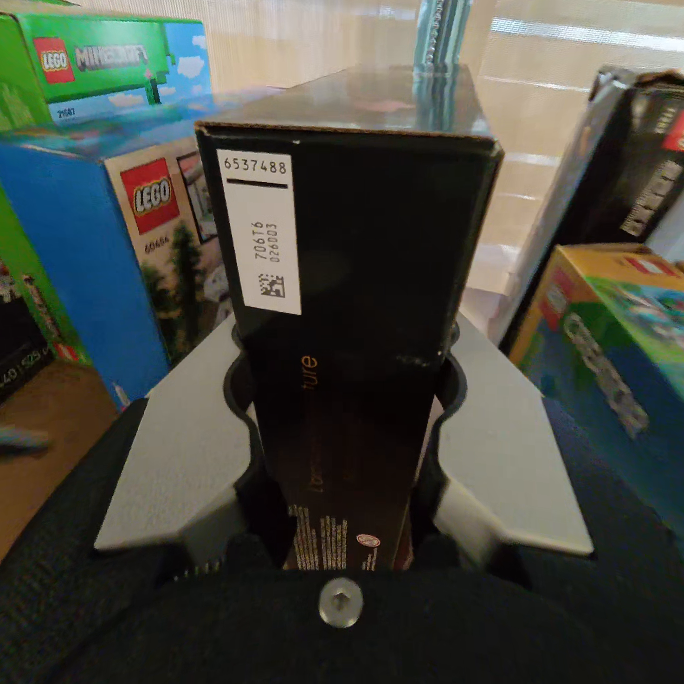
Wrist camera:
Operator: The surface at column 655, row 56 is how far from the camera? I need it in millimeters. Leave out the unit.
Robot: 390
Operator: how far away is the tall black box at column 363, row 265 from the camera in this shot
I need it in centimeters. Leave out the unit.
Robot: 8.3
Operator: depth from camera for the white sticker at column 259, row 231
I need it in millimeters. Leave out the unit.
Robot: 83
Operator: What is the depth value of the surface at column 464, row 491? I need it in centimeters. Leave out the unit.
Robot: 6.8
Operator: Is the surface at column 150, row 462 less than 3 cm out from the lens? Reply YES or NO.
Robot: NO
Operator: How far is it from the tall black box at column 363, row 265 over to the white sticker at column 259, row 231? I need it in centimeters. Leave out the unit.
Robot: 2.4
